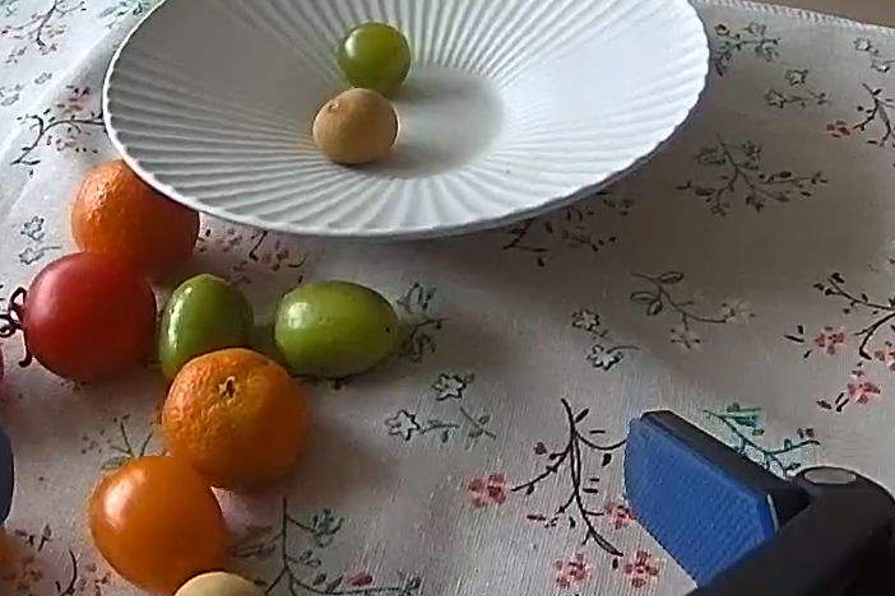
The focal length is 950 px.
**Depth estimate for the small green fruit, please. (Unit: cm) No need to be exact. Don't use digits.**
Thirty-four centimetres.

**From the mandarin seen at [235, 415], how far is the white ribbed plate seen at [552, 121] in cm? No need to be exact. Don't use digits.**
Fifteen centimetres.

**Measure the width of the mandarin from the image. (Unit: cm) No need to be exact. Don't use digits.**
Four centimetres.

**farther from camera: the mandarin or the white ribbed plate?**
The white ribbed plate.

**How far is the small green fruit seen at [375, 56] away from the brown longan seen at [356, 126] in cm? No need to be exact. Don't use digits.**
Four centimetres.

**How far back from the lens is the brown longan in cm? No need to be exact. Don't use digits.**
Thirty-two centimetres.

